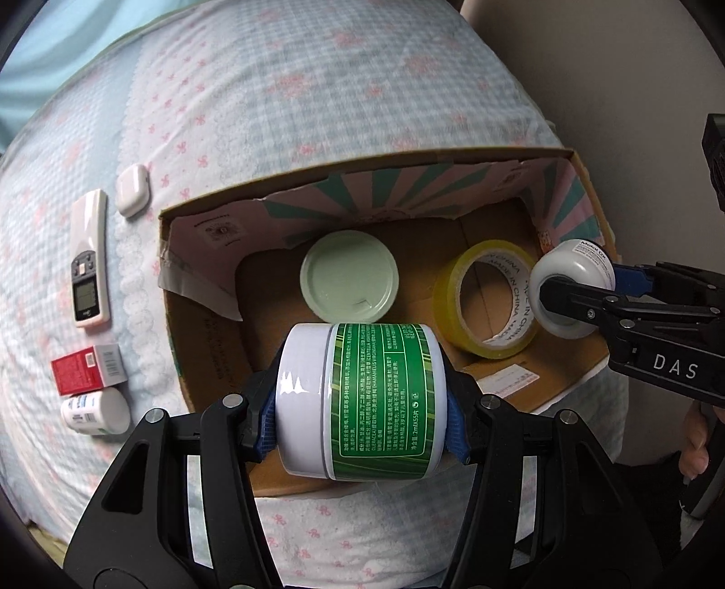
Query: Work out how far the glossy cylindrical jar at pixel [360, 401] is from the camera's viewpoint. Roughly is fine.
Result: 8 centimetres
Query: Is the translucent yellow tape roll at pixel [487, 299] nearer the camera than the open cardboard box at pixel [209, 363], or is it the reverse?
Result: the open cardboard box
Query: From where this photo was taken, how far away is the bed at pixel [317, 113]? Roughly is fine.
Result: 25 centimetres
Query: Which is closer to the camera if you compare the pale green round lid at pixel [349, 277] and the point at [430, 342]?
Result: the point at [430, 342]
